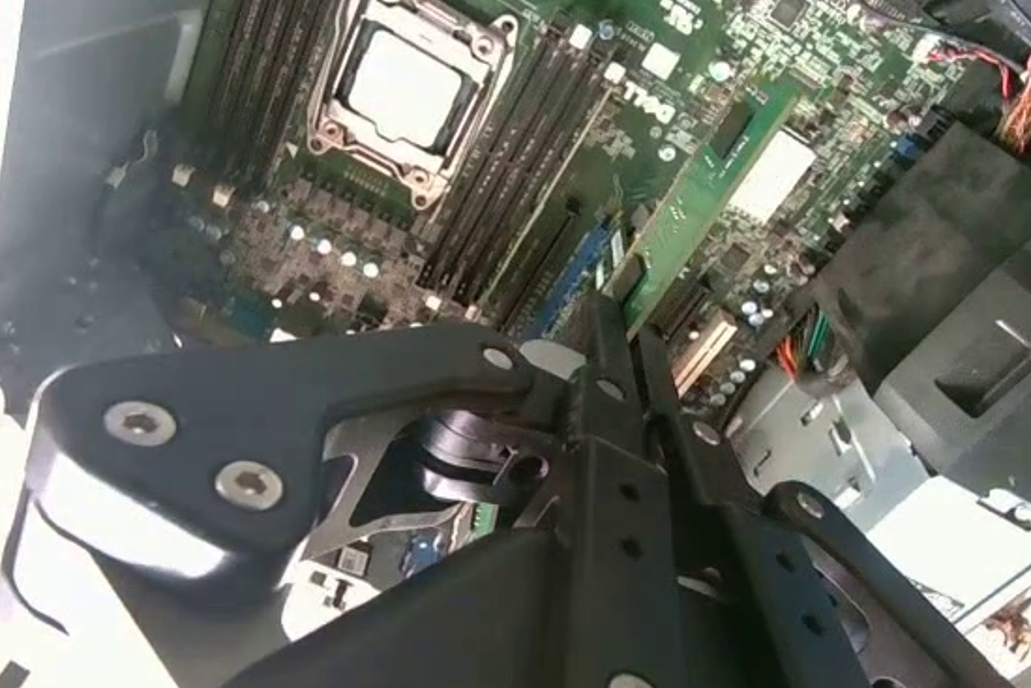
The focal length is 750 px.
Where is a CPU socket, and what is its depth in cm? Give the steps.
Position in the image: (413, 74)
Edge pixels: (359, 159), (443, 4)
Size in the image = √((443 - 359)² + (159 - 4)²) = 176 px
True size ≈ 8.2 cm
Depth = focal length · true size / size in the image = 750 · 8.2 / 176 = 34.9 cm
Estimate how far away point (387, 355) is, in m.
0.104
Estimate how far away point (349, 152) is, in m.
0.356
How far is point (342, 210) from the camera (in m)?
0.372
